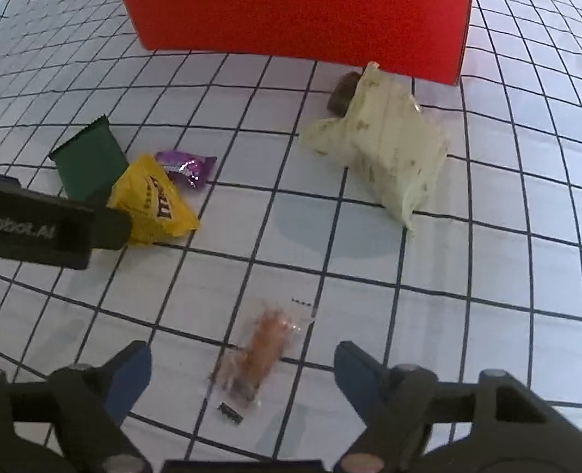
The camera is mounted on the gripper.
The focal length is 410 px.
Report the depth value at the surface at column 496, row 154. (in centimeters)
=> About 23.9 cm.
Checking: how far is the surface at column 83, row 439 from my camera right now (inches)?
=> It's 2.2 in away.
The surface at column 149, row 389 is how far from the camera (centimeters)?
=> Somewhere near 17.8 cm.
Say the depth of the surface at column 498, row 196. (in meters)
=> About 0.222 m.
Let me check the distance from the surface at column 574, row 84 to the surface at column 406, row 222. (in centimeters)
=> About 24.7 cm.
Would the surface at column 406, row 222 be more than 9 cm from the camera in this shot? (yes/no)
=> Yes.
